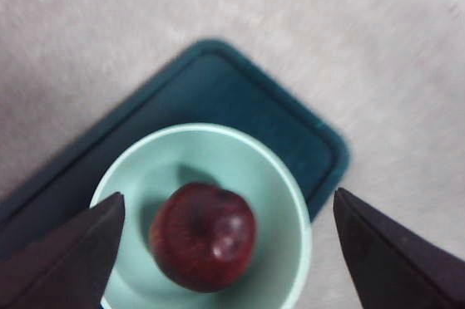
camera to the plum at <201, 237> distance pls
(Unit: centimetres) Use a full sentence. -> From the lens, the plum at <201, 237> is about 20.5 centimetres away.
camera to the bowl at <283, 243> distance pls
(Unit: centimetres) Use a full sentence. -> From the lens, the bowl at <283, 243> is about 22.9 centimetres away.
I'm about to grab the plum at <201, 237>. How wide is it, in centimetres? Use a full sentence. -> For the plum at <201, 237>, the width is 6.0 centimetres.
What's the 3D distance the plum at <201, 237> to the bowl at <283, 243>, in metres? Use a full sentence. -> The segment joining the plum at <201, 237> and the bowl at <283, 243> has a length of 0.055 metres.
